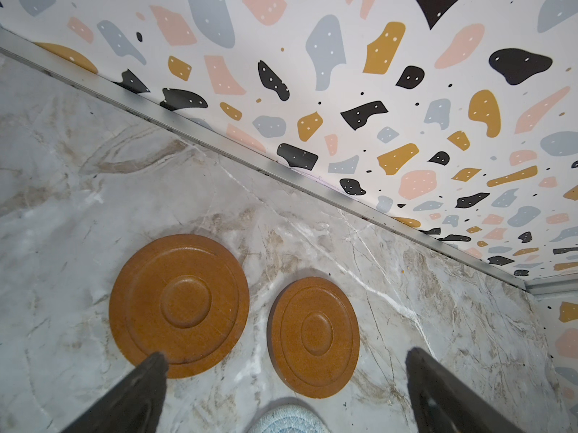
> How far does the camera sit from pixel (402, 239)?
0.388 metres
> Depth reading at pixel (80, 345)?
0.167 metres
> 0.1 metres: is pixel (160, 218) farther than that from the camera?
yes
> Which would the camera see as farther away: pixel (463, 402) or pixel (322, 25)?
pixel (322, 25)
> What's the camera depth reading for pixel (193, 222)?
0.238 metres
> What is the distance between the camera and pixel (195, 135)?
0.289 metres
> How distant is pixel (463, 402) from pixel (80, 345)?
0.225 metres
